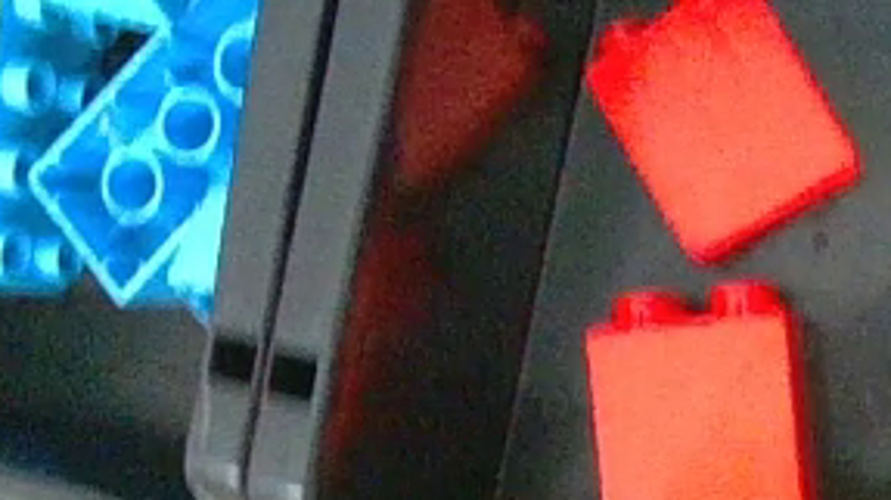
Q1. For a robot that picked up the blue brick at (4, 69), which way would it carry it to reach the red lego at (709, 97), left or right in the frame? Format: JSON
A1. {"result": "right"}

Q2. Compared with 1 cm, is the red lego at (709, 97) narrower? Format: JSON
A2. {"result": false}

